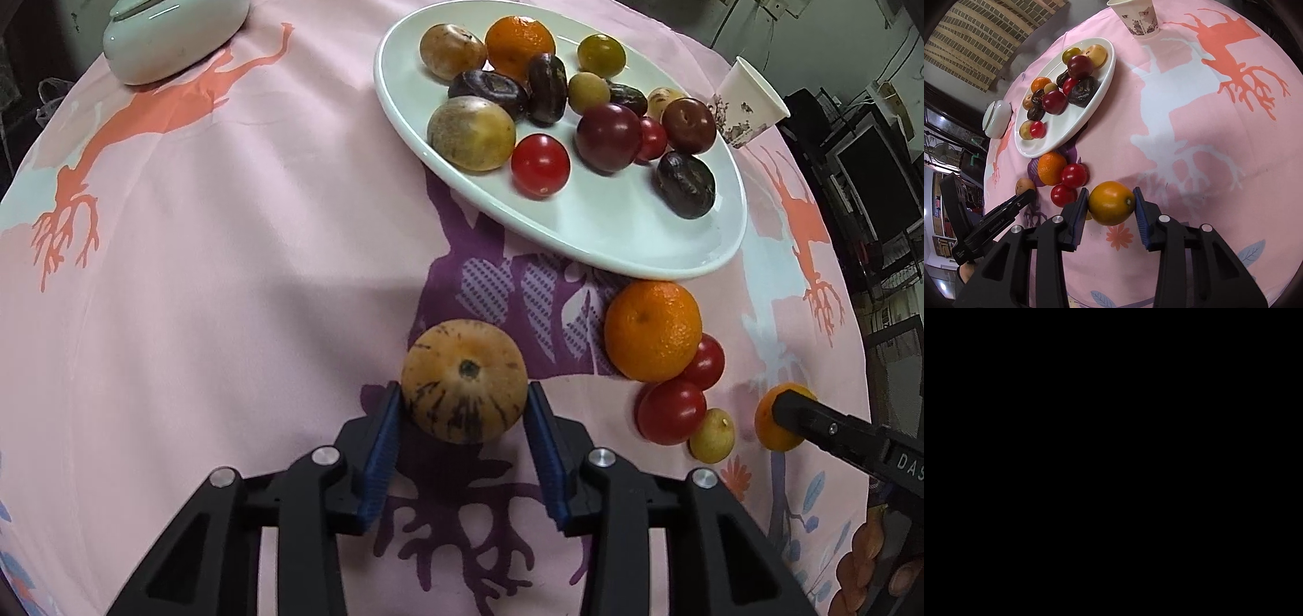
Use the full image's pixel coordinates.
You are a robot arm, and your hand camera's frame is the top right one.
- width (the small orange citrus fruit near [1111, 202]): 1.4 in
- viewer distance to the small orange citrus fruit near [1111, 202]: 4.0 in
